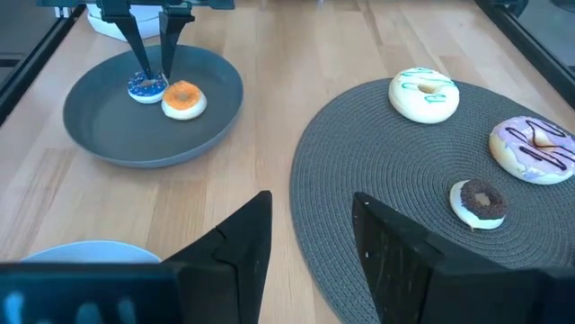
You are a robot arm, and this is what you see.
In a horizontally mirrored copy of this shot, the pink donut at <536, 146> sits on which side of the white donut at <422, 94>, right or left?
left
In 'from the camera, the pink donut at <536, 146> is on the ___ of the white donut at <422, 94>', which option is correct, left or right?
right
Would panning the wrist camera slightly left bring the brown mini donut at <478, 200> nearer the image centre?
no
